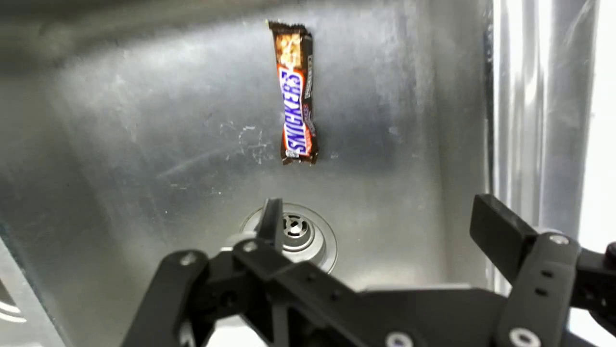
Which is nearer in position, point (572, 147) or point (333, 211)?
point (572, 147)

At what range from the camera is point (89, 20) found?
0.321 metres

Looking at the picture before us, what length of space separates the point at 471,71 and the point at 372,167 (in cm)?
15.1

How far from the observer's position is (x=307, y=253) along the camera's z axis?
43.8cm

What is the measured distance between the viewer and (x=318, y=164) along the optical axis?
36.4cm

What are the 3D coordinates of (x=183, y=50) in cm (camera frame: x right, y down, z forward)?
(-11.9, -11.1, 32.8)

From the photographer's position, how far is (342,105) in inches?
13.31

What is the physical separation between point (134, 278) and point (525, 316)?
1.402ft

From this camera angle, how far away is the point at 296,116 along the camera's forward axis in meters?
0.320

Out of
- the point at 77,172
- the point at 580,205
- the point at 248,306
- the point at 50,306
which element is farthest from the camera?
the point at 77,172

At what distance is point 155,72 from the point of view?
0.338 meters

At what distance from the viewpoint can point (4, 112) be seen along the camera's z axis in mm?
284

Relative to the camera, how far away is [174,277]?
0.322ft

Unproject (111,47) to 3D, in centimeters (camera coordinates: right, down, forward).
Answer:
(-18.8, -11.4, 33.1)

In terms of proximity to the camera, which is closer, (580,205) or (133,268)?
(580,205)

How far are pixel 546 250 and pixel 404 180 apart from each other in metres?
0.259

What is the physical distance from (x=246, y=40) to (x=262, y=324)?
0.273 meters

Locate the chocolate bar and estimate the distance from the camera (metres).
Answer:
(294, 96), 0.315 metres
